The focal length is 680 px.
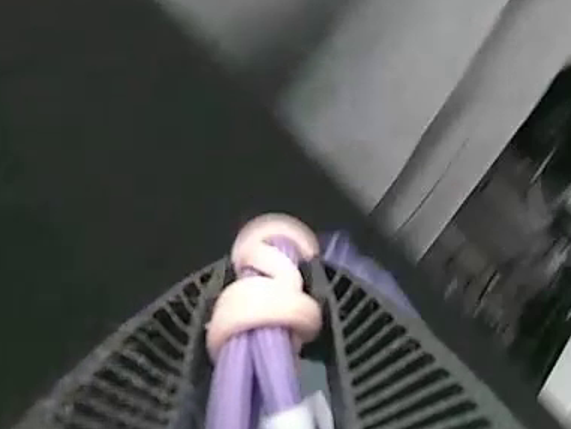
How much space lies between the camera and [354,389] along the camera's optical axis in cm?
9.7

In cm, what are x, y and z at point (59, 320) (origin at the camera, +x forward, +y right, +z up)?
(30.9, -9.9, -4.6)

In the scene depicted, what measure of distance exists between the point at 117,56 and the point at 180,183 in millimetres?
83

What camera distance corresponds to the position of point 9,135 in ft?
1.096

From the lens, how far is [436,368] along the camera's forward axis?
0.096 m

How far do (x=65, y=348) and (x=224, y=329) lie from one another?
21.6 cm

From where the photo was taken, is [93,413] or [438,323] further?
[438,323]

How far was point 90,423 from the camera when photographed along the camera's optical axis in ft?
0.296

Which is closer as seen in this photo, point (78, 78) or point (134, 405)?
point (134, 405)

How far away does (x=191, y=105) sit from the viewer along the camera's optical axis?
1.266 ft

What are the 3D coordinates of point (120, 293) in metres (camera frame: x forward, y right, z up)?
(0.325, -0.077, -0.036)

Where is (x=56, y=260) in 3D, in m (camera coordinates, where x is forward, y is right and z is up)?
(0.319, -0.105, -0.021)

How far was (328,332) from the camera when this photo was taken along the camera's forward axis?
0.369 feet

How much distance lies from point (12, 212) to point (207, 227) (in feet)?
0.305

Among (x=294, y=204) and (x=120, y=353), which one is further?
(x=294, y=204)

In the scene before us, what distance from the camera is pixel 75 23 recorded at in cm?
37.7

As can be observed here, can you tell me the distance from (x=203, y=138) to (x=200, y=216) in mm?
48

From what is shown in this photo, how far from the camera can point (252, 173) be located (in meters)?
0.385

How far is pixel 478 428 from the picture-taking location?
0.292 ft

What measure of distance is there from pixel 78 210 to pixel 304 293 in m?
0.237
